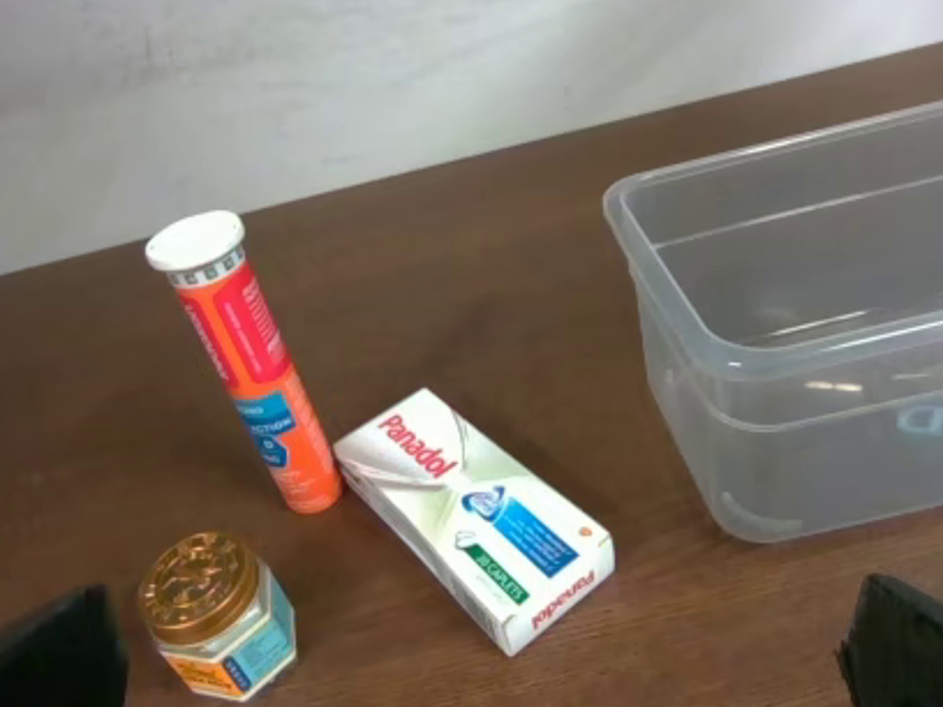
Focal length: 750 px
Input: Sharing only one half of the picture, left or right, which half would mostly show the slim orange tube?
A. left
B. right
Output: A. left
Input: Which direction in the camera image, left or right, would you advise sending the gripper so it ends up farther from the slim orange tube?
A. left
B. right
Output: B. right
